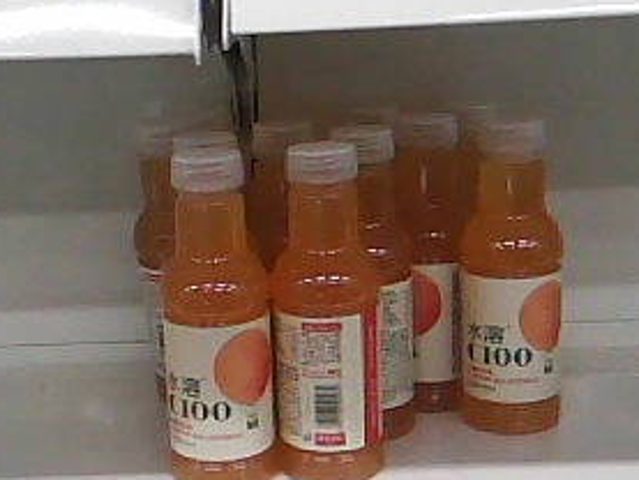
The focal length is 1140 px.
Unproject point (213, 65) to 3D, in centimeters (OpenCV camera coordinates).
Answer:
(-7.7, -12.4, 82.6)

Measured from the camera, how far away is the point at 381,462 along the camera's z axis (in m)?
0.676

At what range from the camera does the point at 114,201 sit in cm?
85.1

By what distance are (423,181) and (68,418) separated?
289mm

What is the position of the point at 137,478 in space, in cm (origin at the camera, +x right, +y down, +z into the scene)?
(-11.0, 14.4, 67.4)

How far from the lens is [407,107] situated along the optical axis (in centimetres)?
85.1

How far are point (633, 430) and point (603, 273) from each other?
0.177m

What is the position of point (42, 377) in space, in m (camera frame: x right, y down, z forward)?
(-0.208, 0.103, 0.841)

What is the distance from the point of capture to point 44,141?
0.838 metres

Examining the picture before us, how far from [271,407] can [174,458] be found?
67 mm

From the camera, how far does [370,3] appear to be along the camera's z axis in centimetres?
47.0

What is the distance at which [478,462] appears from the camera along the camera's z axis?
68.6cm

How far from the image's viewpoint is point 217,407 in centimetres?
64.0

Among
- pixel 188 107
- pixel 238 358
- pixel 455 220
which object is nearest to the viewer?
pixel 238 358

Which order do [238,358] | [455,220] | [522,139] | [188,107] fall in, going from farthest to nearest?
[188,107], [455,220], [522,139], [238,358]

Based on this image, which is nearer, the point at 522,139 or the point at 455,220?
the point at 522,139

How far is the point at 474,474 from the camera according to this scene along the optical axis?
2.196ft

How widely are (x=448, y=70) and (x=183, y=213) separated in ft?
0.954

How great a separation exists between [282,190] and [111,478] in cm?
20.3

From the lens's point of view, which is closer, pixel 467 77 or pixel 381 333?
pixel 381 333

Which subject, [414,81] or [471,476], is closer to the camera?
[471,476]

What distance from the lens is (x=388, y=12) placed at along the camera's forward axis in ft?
1.543
